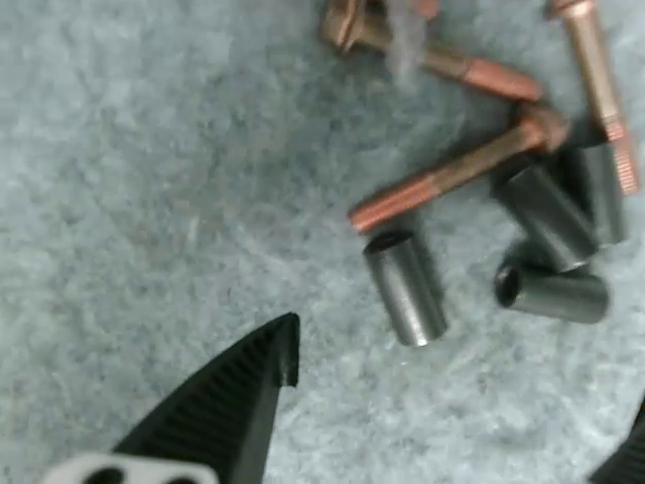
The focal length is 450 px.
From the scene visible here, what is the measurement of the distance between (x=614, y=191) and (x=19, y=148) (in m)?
0.184

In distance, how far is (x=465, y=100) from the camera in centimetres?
15.1

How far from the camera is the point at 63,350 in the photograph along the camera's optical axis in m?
0.140

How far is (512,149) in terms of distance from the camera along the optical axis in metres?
0.144

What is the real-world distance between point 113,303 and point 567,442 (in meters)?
0.174

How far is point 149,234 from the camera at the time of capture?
0.459 ft

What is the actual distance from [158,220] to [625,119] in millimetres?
156

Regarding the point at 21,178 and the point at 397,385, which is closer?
the point at 21,178

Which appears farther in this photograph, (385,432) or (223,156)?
(385,432)

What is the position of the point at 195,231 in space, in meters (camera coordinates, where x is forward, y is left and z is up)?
(0.142, 0.044, 0.003)

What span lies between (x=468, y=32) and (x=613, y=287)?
0.351 ft

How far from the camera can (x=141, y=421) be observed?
84 mm

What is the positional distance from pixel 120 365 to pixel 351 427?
0.080 m

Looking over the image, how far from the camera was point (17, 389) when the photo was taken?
140 mm

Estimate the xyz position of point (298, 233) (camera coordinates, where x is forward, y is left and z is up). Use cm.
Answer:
(14.8, 1.2, 0.3)

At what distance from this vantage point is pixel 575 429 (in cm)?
17.7

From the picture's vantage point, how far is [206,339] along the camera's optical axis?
0.482 feet

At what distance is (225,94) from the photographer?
139mm

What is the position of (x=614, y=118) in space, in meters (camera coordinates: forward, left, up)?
(0.151, -0.093, 0.041)

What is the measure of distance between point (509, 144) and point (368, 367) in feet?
0.286

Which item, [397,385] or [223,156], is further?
[397,385]
